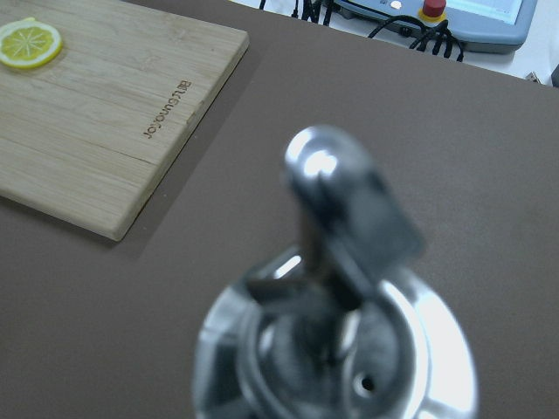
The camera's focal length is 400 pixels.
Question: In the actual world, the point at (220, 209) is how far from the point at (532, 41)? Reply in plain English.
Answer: Straight-line distance, the point at (220, 209) to the point at (532, 41): 51.8 cm.

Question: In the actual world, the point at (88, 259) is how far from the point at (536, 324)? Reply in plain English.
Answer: Straight-line distance, the point at (88, 259) to the point at (536, 324): 31.5 cm.

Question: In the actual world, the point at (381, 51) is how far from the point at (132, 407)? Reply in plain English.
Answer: Straight-line distance, the point at (381, 51) to the point at (132, 407): 37.3 cm.

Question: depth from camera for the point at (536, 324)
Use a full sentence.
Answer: Along the camera's viewing axis, the point at (536, 324) is 26.8 cm out.

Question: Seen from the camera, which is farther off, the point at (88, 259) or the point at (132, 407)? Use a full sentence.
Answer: Comparing how far the point at (88, 259) and the point at (132, 407) are from the camera, the farther is the point at (88, 259).

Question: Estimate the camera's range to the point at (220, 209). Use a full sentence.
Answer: The distance from the camera to the point at (220, 209) is 31.6 cm.

